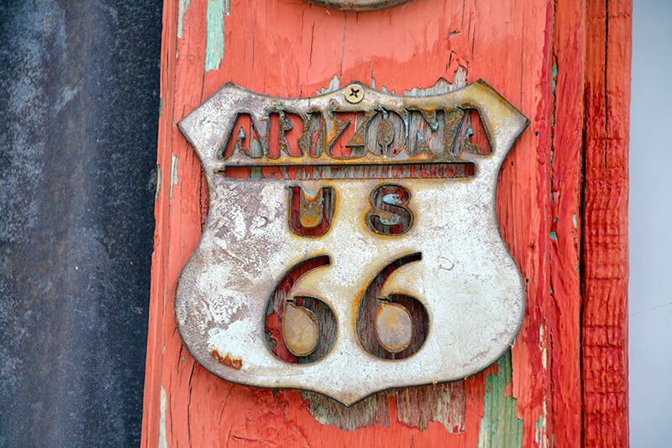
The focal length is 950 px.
The range from the camera to the metal route 66 sign at pixel (349, 239) is 460 mm.
Side to side, the width of the metal route 66 sign at pixel (349, 239) is about 154 mm.
